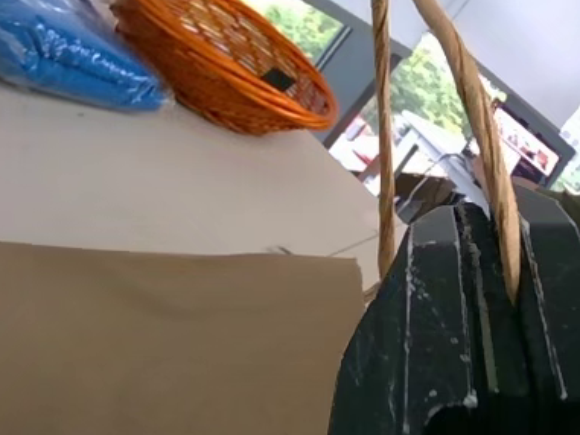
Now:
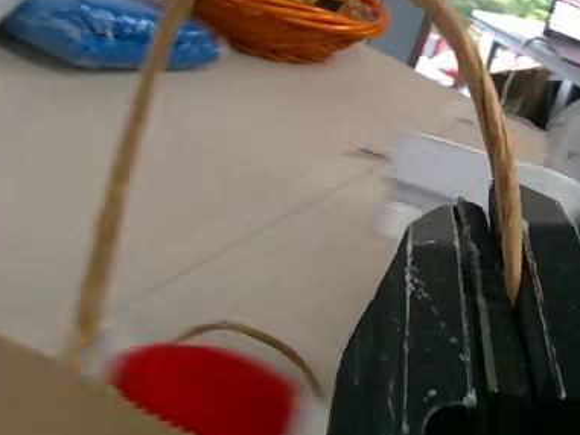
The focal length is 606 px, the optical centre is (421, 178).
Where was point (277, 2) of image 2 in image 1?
[238, 72]
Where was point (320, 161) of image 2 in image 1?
[238, 253]
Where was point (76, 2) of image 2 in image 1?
[32, 19]
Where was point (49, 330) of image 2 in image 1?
out of view
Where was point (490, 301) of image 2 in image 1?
on the gripper
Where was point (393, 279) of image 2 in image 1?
on the gripper
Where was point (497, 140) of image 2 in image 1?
moved
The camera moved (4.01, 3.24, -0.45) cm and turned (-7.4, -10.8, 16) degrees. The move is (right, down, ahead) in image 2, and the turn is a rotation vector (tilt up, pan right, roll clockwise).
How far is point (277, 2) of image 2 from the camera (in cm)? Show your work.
Match in image 1: (238, 72)
Lens distortion: small
Corrected for the turn = (238, 72) rotated by (7.4, 10.8, -16) degrees = (321, 35)
Parallax in x = 321 - 277 = 44 px
Pixels from centre = 321 - 421 = -100 px
Depth = (focal length * move right - pixels from centre * move ahead) / parallax = (606 * 4.01 - (-100) * (-0.45)) / 44 = (2430.06 - 45) / 44 = 2385.06 / 44 = 54.2 cm
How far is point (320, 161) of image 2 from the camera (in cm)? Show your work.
Match in image 1: (238, 253)
Lens distortion: small
Corrected for the turn = (238, 253) rotated by (7.4, 10.8, -16) degrees = (373, 204)
Parallax in x = 373 - 320 = 53 px
Pixels from centre = 373 - 421 = -48 px
Depth = (focal length * move right - pixels from centre * move ahead) / parallax = (606 * 4.01 - (-48) * (-0.45)) / 53 = (2430.06 - 21.6) / 53 = 2408.46 / 53 = 45.4 cm
